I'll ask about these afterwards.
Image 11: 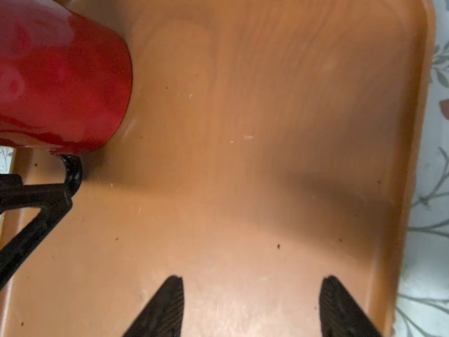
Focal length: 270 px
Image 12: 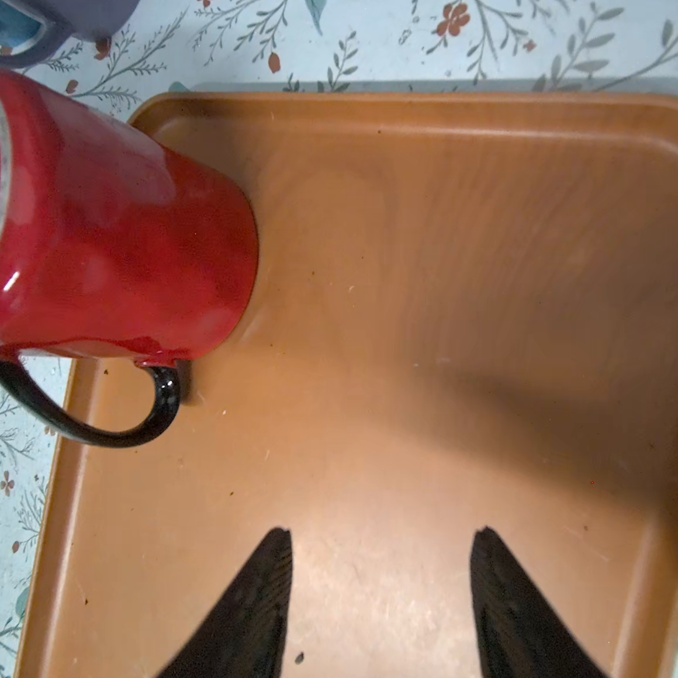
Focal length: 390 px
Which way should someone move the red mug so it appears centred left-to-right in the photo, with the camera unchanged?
Right.
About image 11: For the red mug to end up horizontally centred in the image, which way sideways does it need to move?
Right.
